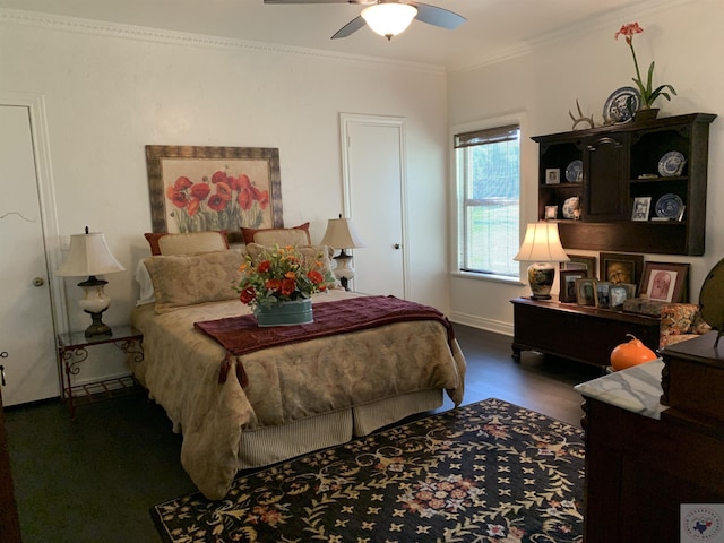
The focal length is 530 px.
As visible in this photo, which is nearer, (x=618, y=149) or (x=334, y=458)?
(x=334, y=458)

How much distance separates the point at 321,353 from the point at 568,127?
309cm

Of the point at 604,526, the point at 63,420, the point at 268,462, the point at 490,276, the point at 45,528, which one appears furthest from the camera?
the point at 490,276

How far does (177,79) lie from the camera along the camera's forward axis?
426cm

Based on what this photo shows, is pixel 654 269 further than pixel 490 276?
No

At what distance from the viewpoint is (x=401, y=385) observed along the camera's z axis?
3.19 meters

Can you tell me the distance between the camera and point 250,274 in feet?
10.2

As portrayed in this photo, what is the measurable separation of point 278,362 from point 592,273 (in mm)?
2927

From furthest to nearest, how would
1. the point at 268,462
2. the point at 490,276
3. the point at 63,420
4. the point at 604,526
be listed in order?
the point at 490,276, the point at 63,420, the point at 268,462, the point at 604,526

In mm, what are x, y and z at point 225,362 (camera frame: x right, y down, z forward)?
(-673, 450, 2594)

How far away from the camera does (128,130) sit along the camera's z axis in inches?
161

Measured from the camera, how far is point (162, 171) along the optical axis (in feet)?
13.9

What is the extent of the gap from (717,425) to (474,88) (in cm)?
493

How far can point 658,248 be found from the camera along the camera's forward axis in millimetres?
3941

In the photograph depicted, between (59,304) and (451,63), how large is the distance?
4351mm

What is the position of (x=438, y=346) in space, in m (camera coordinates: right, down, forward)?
(0.48, 0.47, 3.31)

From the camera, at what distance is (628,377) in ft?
4.30

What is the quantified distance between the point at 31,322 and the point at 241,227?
5.65ft

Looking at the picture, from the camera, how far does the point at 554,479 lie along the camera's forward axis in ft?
8.29

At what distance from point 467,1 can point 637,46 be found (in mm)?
1377

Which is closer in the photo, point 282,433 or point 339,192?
point 282,433

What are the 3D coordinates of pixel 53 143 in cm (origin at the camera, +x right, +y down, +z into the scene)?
(-224, -93, 382)

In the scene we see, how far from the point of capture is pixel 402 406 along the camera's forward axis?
10.8 feet
